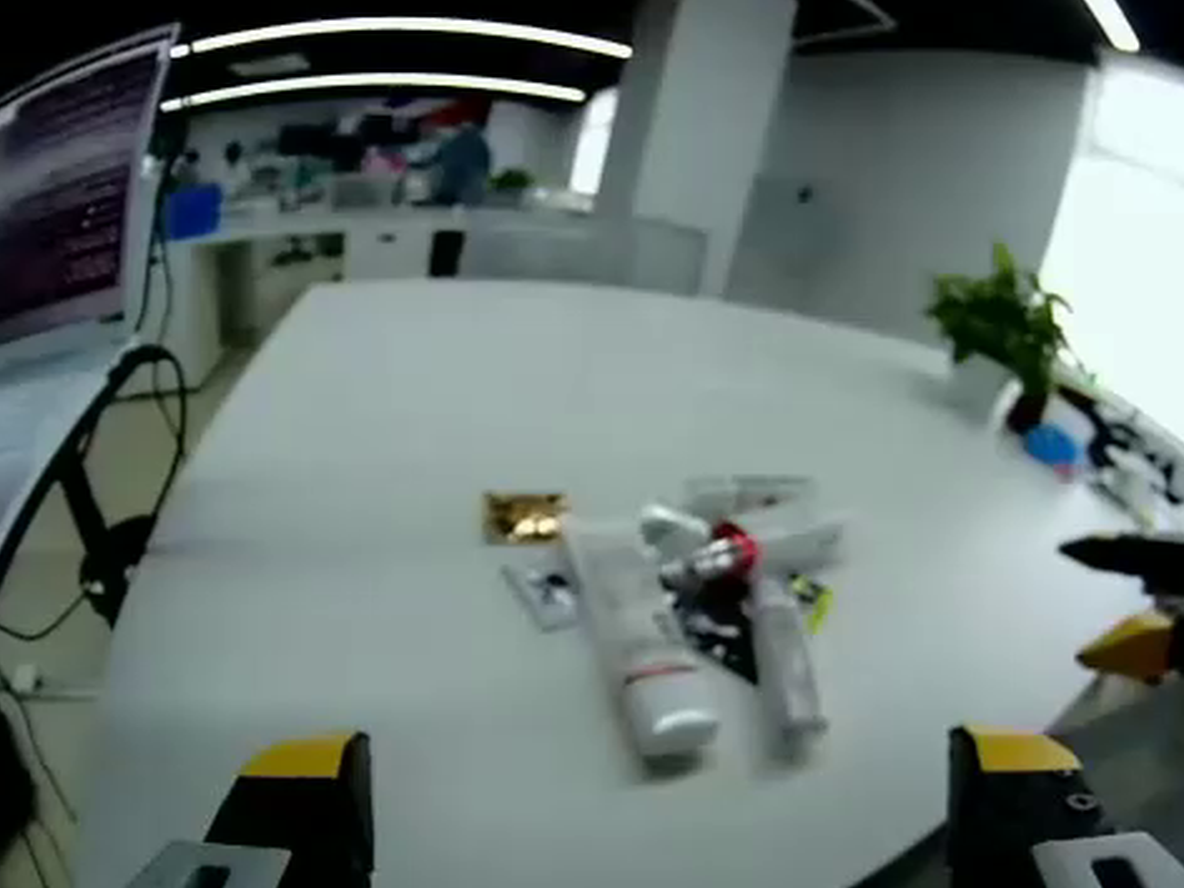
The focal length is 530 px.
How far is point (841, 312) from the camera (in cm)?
282.3
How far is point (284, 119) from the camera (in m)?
3.094
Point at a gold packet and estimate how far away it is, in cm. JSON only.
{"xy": [510, 518], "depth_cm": 37.9}
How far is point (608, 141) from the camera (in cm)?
251.2
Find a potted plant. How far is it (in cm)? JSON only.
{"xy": [997, 319], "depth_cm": 89.7}
